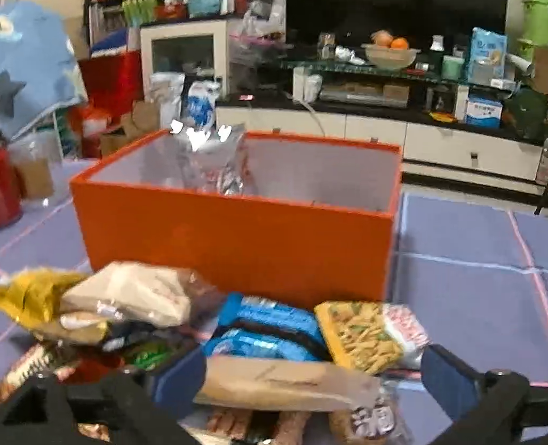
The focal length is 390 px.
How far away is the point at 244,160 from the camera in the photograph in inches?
17.12

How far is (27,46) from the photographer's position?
50.49 inches

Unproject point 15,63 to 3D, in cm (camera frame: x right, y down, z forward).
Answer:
(-102.4, -63.4, 122.8)

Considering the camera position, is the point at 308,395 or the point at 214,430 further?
the point at 214,430

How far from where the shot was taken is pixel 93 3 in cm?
202.1

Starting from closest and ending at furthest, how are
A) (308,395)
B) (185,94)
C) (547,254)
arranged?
1. (308,395)
2. (547,254)
3. (185,94)

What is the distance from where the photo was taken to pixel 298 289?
0.301m

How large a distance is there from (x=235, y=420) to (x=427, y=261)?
264 millimetres

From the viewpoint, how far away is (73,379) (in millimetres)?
219

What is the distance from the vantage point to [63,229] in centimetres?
47.1

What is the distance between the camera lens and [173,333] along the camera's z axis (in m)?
0.306

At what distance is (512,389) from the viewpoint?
7.1 cm

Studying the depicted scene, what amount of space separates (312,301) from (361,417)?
114mm

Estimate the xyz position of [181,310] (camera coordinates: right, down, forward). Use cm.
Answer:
(-6.0, 5.6, 24.7)

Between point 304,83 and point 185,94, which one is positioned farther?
point 185,94

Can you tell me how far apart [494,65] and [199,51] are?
132.1cm

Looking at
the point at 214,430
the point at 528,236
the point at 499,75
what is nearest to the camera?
the point at 214,430

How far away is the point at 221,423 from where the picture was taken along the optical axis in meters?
0.208

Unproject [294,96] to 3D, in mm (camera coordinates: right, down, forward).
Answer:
(80, -534, 1629)

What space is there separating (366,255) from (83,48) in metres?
2.533

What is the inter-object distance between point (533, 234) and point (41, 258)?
23.83 inches

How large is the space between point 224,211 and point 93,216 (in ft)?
0.462

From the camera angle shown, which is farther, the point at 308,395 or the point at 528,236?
the point at 528,236
